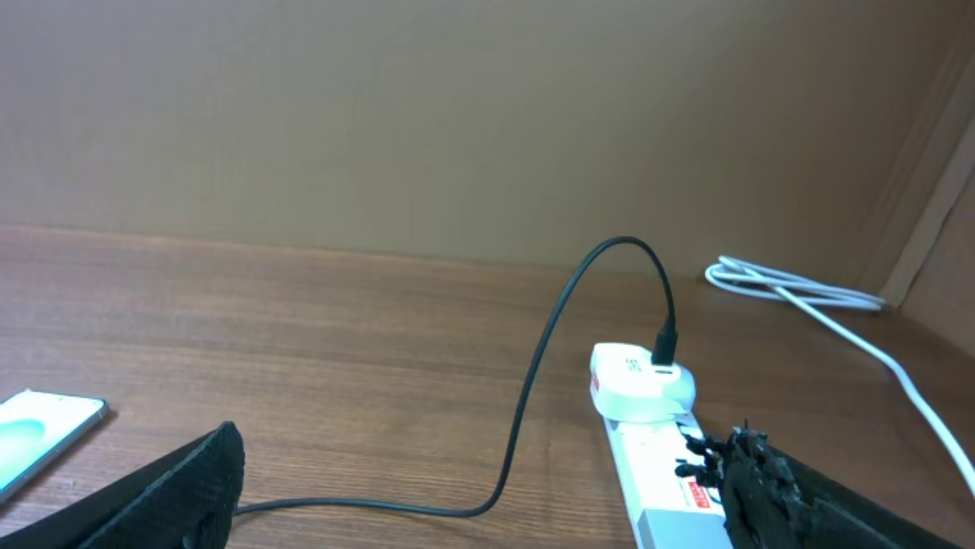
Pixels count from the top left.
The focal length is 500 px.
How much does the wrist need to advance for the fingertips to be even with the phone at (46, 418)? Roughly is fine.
The phone at (46, 418) is 7 inches ahead.

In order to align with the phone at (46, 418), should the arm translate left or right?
For the phone at (46, 418), it's left.

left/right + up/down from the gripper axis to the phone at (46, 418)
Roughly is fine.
Move the gripper 11 inches to the left and 6 inches down.

